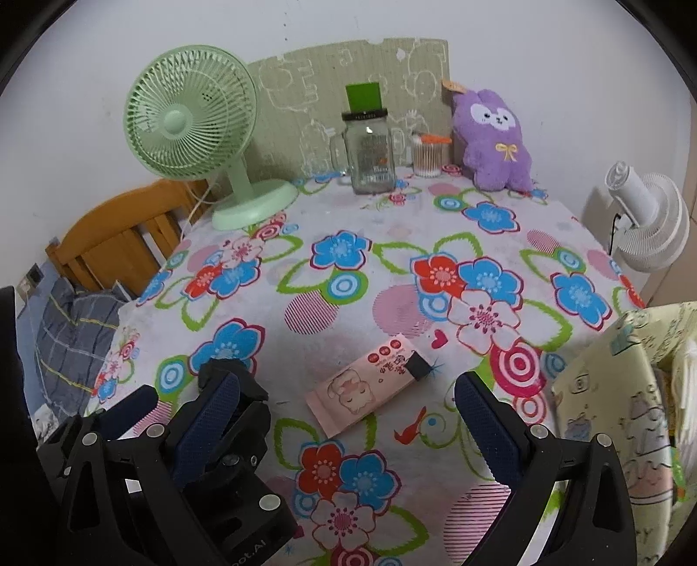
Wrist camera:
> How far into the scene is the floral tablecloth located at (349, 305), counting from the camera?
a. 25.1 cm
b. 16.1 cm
a. 25.1 cm
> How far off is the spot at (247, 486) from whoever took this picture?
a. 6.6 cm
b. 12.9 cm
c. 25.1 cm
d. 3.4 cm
a. 6.6 cm
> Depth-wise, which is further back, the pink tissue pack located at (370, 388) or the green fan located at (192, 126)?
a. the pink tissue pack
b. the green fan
b. the green fan
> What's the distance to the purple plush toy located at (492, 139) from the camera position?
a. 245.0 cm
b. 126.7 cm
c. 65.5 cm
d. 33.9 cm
d. 33.9 cm
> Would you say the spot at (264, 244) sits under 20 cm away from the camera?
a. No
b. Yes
a. No
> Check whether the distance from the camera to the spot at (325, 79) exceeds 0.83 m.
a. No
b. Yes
a. No
